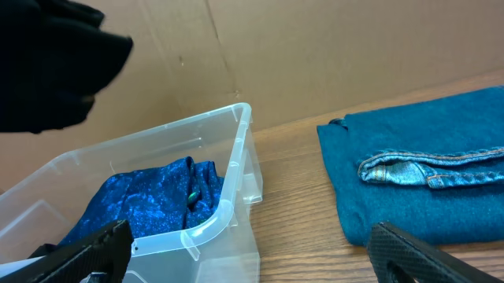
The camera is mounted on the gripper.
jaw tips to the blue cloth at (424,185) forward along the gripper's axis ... 0.154 metres
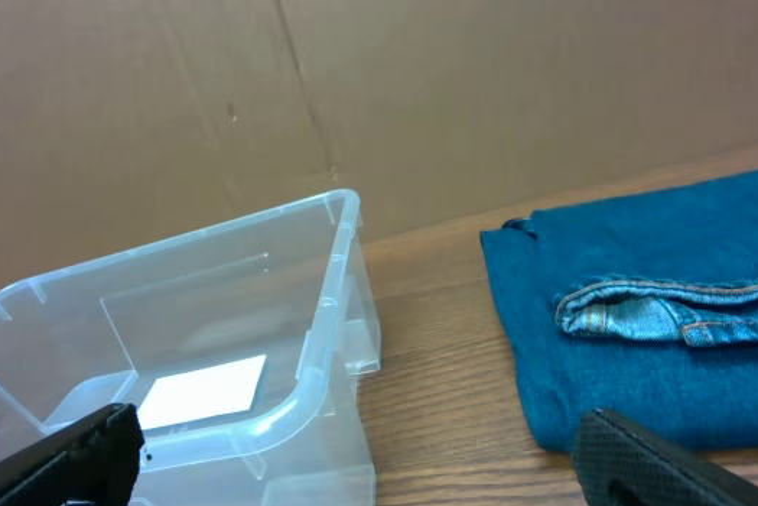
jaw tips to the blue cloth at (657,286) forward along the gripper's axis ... 0.176 metres
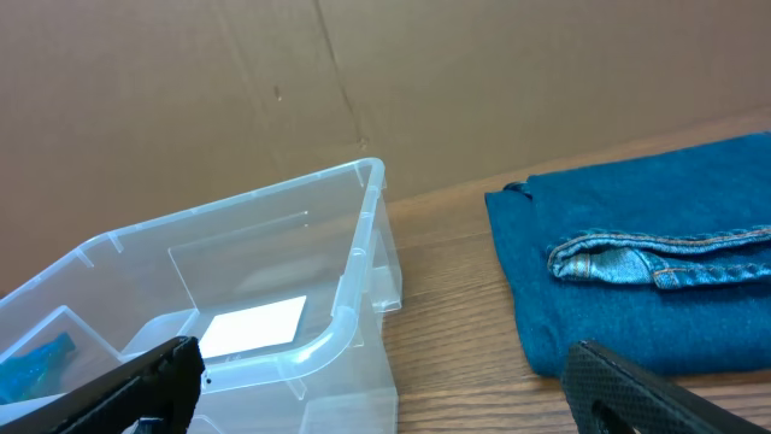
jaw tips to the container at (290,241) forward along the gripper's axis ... 0.335 metres
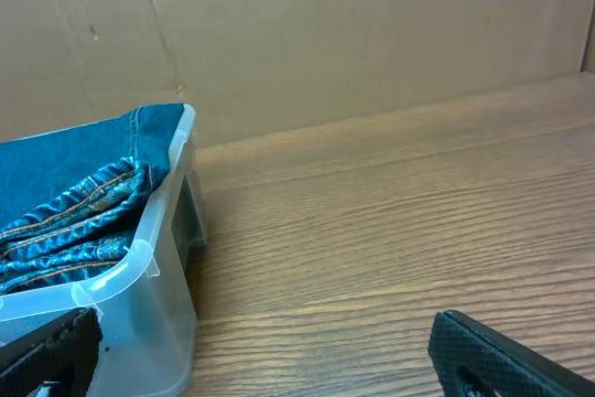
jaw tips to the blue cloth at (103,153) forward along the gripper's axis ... 0.244 metres
